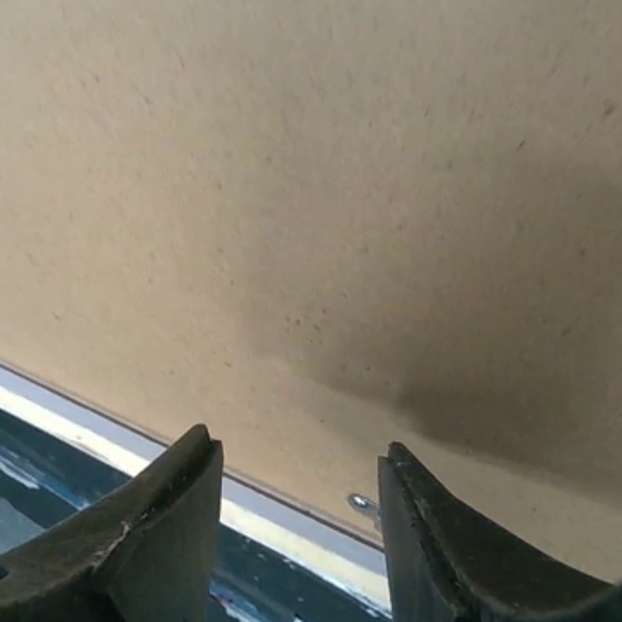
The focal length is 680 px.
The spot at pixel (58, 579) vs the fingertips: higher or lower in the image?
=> lower
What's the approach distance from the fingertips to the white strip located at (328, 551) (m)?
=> 0.009
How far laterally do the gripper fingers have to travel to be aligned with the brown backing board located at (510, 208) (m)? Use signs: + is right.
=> 0.037
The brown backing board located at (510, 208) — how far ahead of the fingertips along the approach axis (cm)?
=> 1.2
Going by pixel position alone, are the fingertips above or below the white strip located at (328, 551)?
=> above
